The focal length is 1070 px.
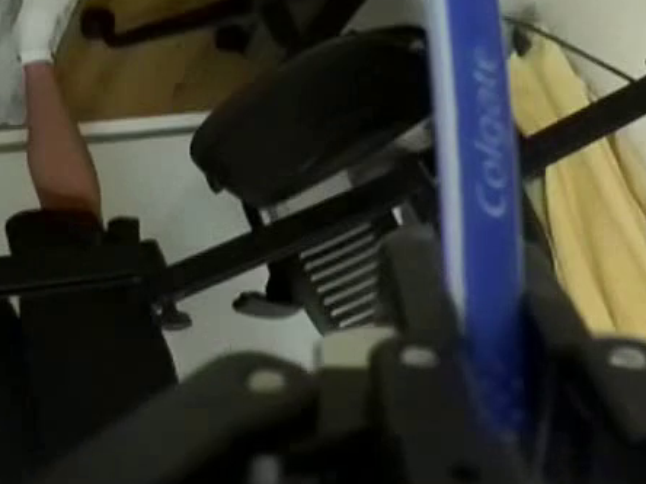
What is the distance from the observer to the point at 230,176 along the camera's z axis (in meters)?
1.720

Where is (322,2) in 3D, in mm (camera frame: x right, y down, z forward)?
(-3, -446, 1963)

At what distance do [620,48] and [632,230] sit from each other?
302 millimetres

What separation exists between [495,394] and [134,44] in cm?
192.4

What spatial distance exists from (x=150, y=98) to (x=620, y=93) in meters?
1.556

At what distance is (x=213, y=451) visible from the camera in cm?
10.7

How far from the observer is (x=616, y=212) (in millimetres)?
1486

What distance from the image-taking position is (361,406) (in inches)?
4.99

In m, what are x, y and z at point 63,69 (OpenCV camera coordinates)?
(-0.500, -0.333, 2.017)

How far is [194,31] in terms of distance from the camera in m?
2.045

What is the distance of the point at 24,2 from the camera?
1.800 meters

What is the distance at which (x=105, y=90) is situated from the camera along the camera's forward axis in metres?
2.149

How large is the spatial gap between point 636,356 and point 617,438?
1.7 cm

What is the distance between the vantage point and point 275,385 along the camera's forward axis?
11.9 cm

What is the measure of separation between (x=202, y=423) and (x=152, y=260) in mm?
698

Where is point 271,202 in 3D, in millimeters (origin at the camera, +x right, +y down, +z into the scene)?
(-89, -67, 1803)

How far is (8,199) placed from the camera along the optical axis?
2.060m
